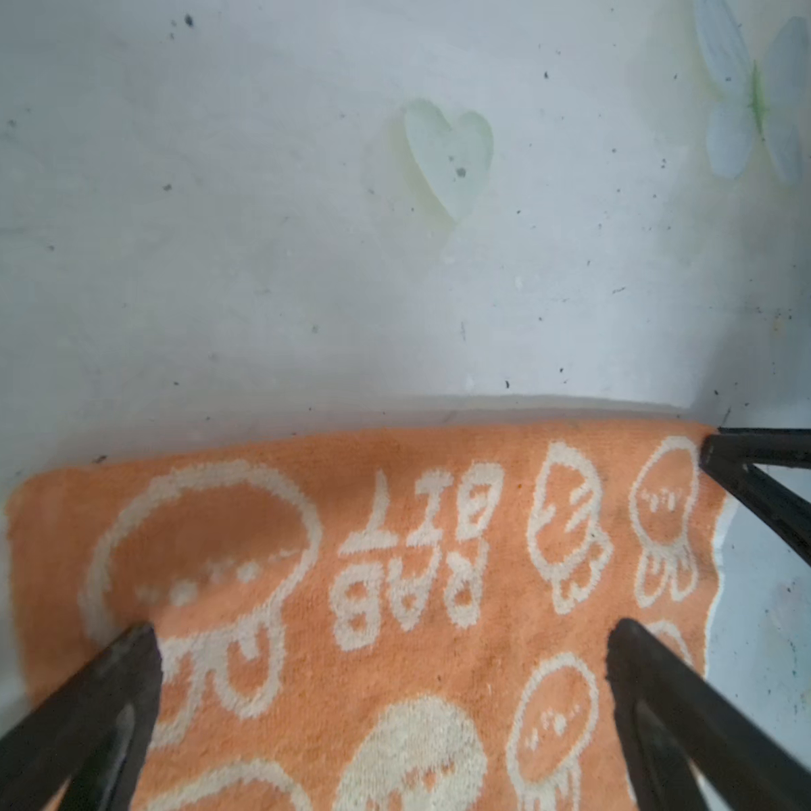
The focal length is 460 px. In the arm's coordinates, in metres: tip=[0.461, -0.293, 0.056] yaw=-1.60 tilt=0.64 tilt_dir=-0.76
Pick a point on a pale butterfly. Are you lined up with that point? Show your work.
Pale butterfly: pixel (756, 108)
Going straight down, the gripper lands at: (325, 586)
Error right in the image ≈ 0.219 m
Error up in the image ≈ 0.177 m
Image right, in the arm's axes = (cos(yaw), sin(yaw)) = (cos(-1.60), sin(-1.60)) = (-0.029, -1.000)
Image up, in the arm's axes = (-sin(yaw), cos(yaw)) = (1.000, -0.029)
Move = error right × image right + error up × image up = 0.219 × (-0.029, -1.000) + 0.177 × (1.000, -0.029) = (0.171, -0.224) m
New position = tip + move = (0.461, -0.293) + (0.171, -0.224) = (0.632, -0.517) m
Distance to move = √(0.171² + (-0.224)²) = 0.282 m
Lined up (within 0.02 m)? 0.282 ≥ 0.02, so no
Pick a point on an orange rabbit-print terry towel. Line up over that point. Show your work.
Orange rabbit-print terry towel: pixel (382, 589)
Going straight down, the gripper lands at: (325, 586)
Error right in the image ≈ 0.018 m
Error up in the image ≈ -0.004 m
Image right, in the arm's axes = (cos(yaw), sin(yaw)) = (cos(-1.60), sin(-1.60)) = (-0.029, -1.000)
Image up, in the arm's axes = (-sin(yaw), cos(yaw)) = (1.000, -0.029)
Move = error right × image right + error up × image up = 0.018 × (-0.029, -1.000) + (-0.004) × (1.000, -0.029) = (-0.005, -0.018) m
New position = tip + move = (0.461, -0.293) + (-0.005, -0.018) = (0.456, -0.311) m
Distance to move = √((-0.005)² + (-0.018)²) = 0.019 m
Lined up to begin with (within 0.02 m)? 0.019 < 0.02, so yes
